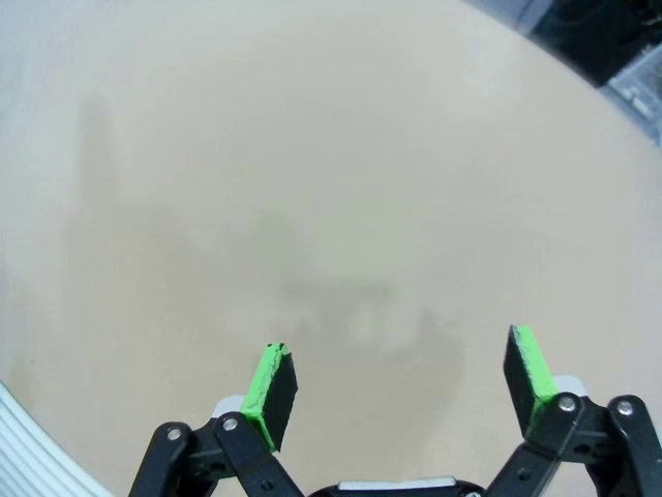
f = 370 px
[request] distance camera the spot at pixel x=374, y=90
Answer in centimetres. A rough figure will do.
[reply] 33 centimetres
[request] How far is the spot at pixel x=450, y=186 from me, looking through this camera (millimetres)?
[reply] 326 millimetres
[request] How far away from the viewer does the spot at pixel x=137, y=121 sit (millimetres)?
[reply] 294 millimetres
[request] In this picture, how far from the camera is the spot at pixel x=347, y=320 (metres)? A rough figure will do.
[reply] 0.30 metres
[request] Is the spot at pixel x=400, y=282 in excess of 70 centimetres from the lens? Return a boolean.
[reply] false
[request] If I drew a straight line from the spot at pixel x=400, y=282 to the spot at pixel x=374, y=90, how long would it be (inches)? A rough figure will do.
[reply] 7 inches
